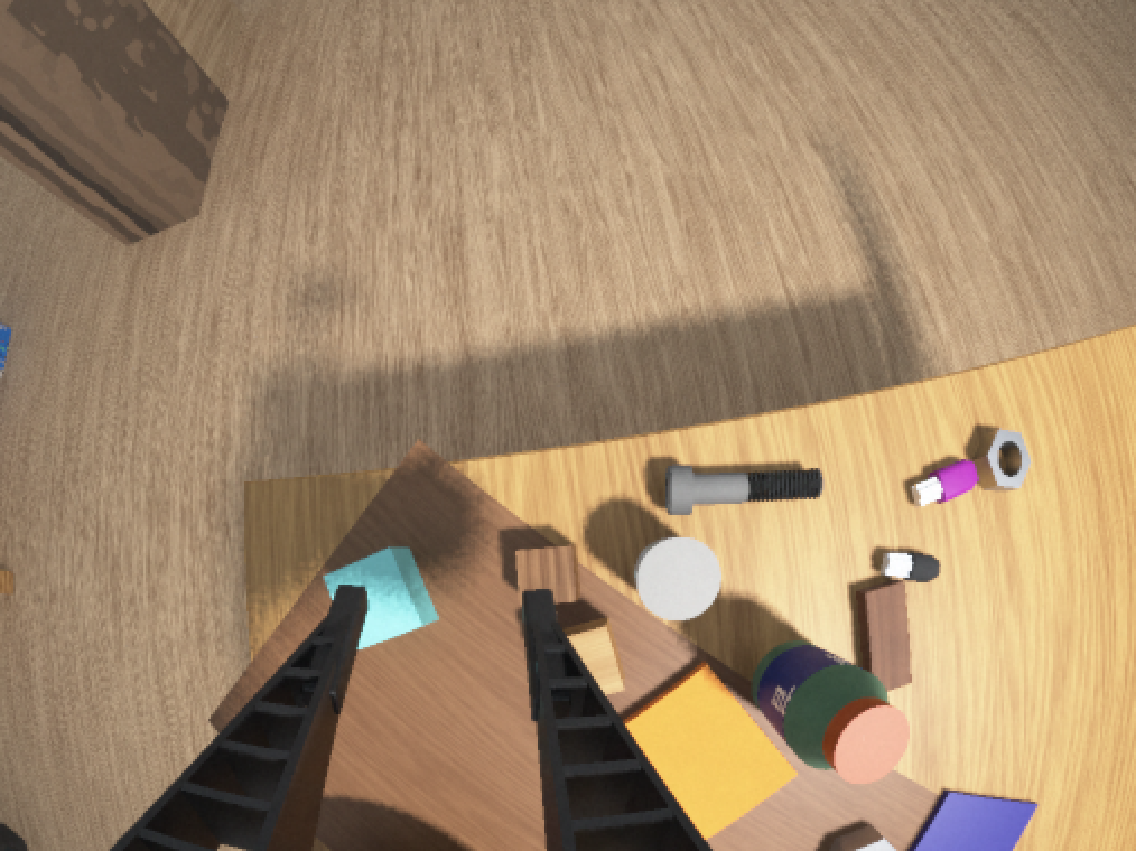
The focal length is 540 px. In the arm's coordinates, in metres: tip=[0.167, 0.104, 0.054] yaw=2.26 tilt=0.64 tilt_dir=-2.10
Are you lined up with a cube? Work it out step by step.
Cube: pixel (550, 572)
Spot straight below the gripper: (523, 576)
Offset right in the image ~ 0.013 m
Offset up in the image ~ 0.001 m
Image right, in the arm's axes = (cos(yaw), sin(yaw)) = (cos(2.26), sin(2.26)) = (-0.636, 0.772)
Image up, in the arm's axes = (-sin(yaw), cos(yaw)) = (-0.772, -0.636)
Move = offset right * image right + offset up * image up = 0.013 * (-0.636, 0.772) + 0.001 * (-0.772, -0.636) = (-0.009, 0.009) m
Target = tip + move = (0.167, 0.104) + (-0.009, 0.009) = (0.158, 0.113) m
Length of the move = sqrt((-0.009)**2 + 0.009**2) = 0.013 m
Lined up (within 0.02 m)? 0.013 < 0.02, so yes
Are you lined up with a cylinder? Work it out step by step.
Cylinder: pixel (677, 578)
Spot straight below the gripper: (523, 576)
Offset right in the image ~ 0.069 m
Offset up in the image ~ -0.003 m
Image right, in the arm's axes = (cos(yaw), sin(yaw)) = (cos(2.26), sin(2.26)) = (-0.636, 0.772)
Image up, in the arm's axes = (-sin(yaw), cos(yaw)) = (-0.772, -0.636)
Move = offset right * image right + offset up * image up = 0.069 * (-0.636, 0.772) + (-0.003) * (-0.772, -0.636) = (-0.042, 0.055) m
Target = tip + move = (0.167, 0.104) + (-0.042, 0.055) = (0.125, 0.159) m
Length of the move = sqrt((-0.042)**2 + 0.055**2) = 0.069 m
Lined up (within 0.02 m)? 0.069 >= 0.02, so no
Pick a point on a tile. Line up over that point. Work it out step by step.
Tile: pixel (709, 751)
Spot straight below the gripper: (523, 576)
Offset right in the image ~ 0.091 m
Offset up in the image ~ -0.098 m
Image right, in the arm's axes = (cos(yaw), sin(yaw)) = (cos(2.26), sin(2.26)) = (-0.636, 0.772)
Image up, in the arm's axes = (-sin(yaw), cos(yaw)) = (-0.772, -0.636)
Move = offset right * image right + offset up * image up = 0.091 * (-0.636, 0.772) + (-0.098) * (-0.772, -0.636) = (0.018, 0.133) m
Target = tip + move = (0.167, 0.104) + (0.018, 0.133) = (0.185, 0.237) m
Length of the move = sqrt(0.018**2 + 0.133**2) = 0.134 m
Lined up before moving (within 0.02 m)? 0.134 >= 0.02, so no
